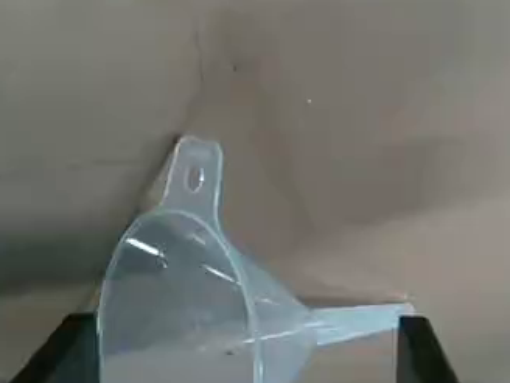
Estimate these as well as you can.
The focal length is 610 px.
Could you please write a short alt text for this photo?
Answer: A clear funnel lies on its side on a plain brownish-grey surface, with dark gripper fingertips at the lower edges.
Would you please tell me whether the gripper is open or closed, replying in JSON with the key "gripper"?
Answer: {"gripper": "open"}
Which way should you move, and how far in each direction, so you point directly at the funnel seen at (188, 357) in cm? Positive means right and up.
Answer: (-2.5, -3.1)
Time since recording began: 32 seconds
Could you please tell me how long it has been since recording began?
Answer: It has been 32 seconds since recording began.
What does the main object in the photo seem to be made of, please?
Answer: It seems to be made of translucent plastic.
